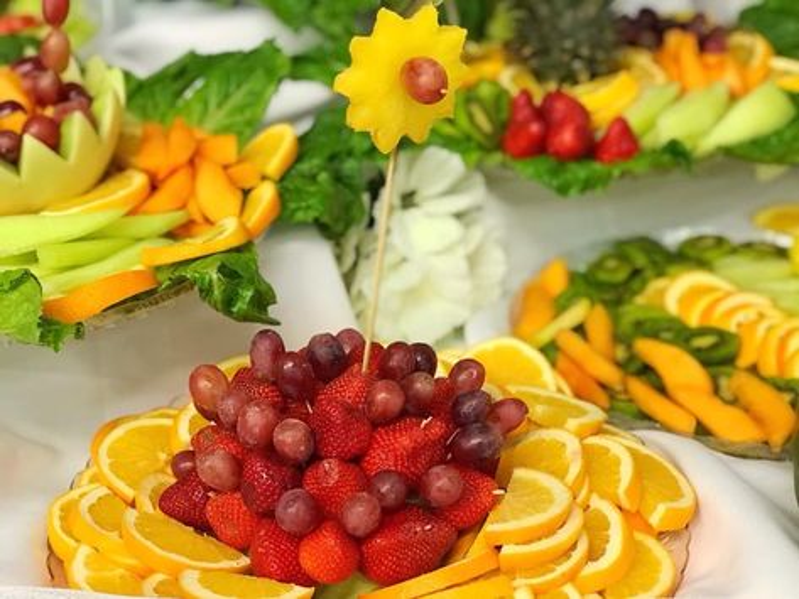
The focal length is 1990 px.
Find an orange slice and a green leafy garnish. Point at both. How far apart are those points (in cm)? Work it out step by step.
Orange slice: at (176, 545), depth: about 89.2 cm
Green leafy garnish: at (211, 90), depth: about 130.5 cm
Gap across the image: about 24.9 cm
Depth gap = 130.5 - 89.2 = 41.3 cm
Total distance = sqrt(gap across the image^2 + depth gap^2) = sqrt(24.9^2 + 41.3^2) = 48.2 cm
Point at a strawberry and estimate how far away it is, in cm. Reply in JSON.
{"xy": [406, 545], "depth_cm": 87.2}
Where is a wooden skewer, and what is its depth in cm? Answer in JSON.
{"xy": [379, 255], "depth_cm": 91.9}
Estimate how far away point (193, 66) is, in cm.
134.1
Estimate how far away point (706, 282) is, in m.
1.33
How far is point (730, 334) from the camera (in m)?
1.25
